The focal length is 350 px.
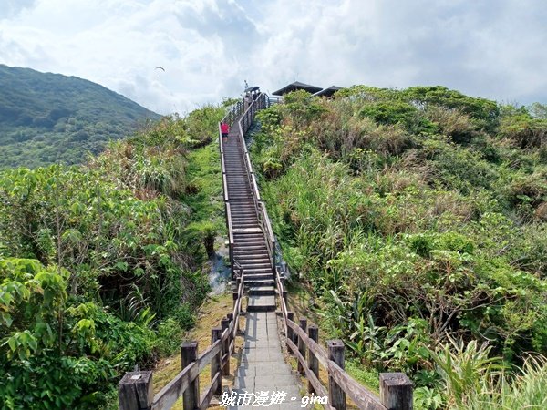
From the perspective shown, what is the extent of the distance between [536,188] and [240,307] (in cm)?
1508

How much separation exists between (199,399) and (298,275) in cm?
709

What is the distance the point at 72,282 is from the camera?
5832 millimetres

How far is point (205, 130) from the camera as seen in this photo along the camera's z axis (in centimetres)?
2294

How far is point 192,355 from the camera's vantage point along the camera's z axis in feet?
9.86

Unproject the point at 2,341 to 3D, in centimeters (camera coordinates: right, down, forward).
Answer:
(-285, 143, 368)

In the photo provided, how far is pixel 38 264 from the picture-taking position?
11.4 ft

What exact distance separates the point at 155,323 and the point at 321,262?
477 centimetres

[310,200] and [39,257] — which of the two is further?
[310,200]

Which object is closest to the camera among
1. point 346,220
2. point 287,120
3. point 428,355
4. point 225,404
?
point 225,404

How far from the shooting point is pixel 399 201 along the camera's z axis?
36.8 ft

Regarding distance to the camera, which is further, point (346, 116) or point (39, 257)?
point (346, 116)

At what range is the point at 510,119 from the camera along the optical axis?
79.4ft

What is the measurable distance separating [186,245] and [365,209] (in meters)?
5.64

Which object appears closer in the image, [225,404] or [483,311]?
[225,404]

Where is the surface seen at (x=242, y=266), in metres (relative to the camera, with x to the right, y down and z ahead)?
(-0.88, 1.77, 10.06)

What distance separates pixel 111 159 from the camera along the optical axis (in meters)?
13.1

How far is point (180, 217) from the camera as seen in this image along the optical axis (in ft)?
39.0

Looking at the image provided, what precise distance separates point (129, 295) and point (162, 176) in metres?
5.67

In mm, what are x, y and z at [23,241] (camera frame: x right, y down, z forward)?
(-4509, 665, 6316)

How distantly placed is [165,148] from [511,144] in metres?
20.4

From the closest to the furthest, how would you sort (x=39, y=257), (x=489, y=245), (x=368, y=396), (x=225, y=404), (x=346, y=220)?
1. (x=368, y=396)
2. (x=225, y=404)
3. (x=39, y=257)
4. (x=489, y=245)
5. (x=346, y=220)

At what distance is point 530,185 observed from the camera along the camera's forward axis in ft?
51.7
